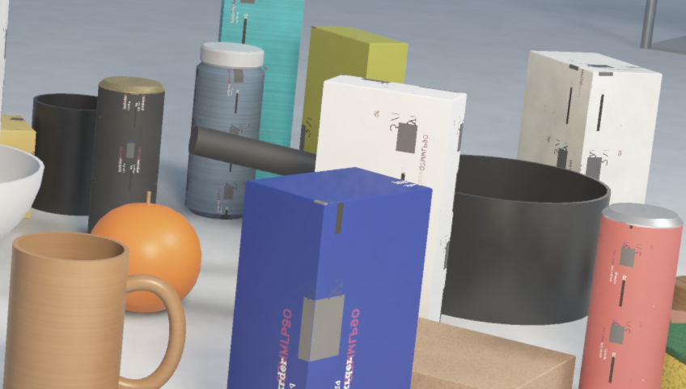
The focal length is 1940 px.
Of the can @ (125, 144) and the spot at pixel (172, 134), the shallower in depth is the can @ (125, 144).
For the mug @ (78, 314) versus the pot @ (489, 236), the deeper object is the pot.
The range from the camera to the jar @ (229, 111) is 1.67 m.
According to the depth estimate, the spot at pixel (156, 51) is 2.60 m from the camera.
